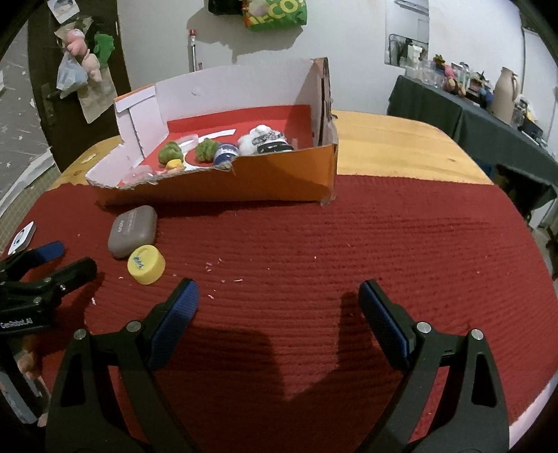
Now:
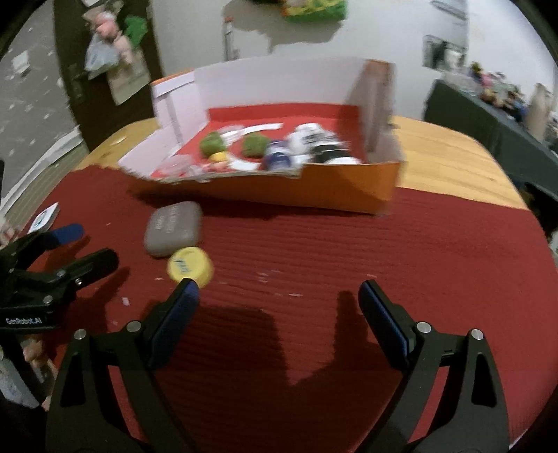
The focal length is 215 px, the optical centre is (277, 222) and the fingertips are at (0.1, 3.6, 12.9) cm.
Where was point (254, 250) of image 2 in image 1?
[203, 244]
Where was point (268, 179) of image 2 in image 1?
[209, 175]
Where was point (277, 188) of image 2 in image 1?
[220, 183]
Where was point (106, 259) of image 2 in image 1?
[86, 267]
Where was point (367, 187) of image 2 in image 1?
[305, 174]
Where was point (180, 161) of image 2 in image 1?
[140, 171]
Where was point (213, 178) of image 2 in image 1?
[161, 180]
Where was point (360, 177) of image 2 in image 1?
[294, 164]
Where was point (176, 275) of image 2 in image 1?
[134, 271]
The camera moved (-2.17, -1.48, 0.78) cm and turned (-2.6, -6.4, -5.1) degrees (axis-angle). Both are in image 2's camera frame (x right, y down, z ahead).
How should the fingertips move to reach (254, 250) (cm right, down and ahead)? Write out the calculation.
Same point in image 1: (203, 244)
Lens distortion: too large to triangulate
Depth: about 15.1 cm
Right of the camera = (x - centre x) * depth / focal length = (254 - 277) * 15.1 / 215 = -1.6 cm
Down from the camera = (y - centre y) * depth / focal length = (250 - 222) * 15.1 / 215 = 2.0 cm
From the fingertips = (right, down, depth) - fingertips = (-1.6, 2.0, 15.1) - (0.1, 3.6, 12.9) = (-1.7, -1.6, 2.2) cm
Would the fingertips close on that exact spot? no
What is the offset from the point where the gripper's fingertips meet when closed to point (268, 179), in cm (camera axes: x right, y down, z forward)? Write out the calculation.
Same point in image 1: (209, 175)
Lens distortion: too large to triangulate
Depth: about 14.2 cm
Right of the camera = (x - centre x) * depth / focal length = (268 - 277) * 14.2 / 215 = -0.6 cm
Down from the camera = (y - centre y) * depth / focal length = (179 - 222) * 14.2 / 215 = -2.8 cm
From the fingertips = (right, down, depth) - fingertips = (-0.6, -2.8, 14.2) - (0.1, 3.6, 12.9) = (-0.7, -6.4, 1.3) cm
Would the fingertips close on that exact spot? no
